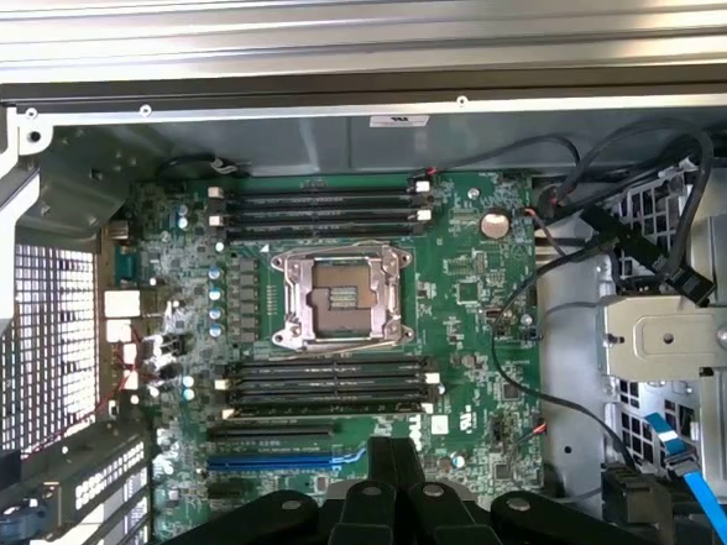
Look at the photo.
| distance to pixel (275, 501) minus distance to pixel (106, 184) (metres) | -0.184 |
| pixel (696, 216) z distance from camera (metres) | 0.281 |
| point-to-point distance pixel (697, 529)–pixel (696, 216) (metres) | 0.179 |
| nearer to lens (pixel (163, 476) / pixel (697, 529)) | pixel (697, 529) |
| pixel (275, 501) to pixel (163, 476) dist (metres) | 0.300 |
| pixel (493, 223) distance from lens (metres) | 0.356 |
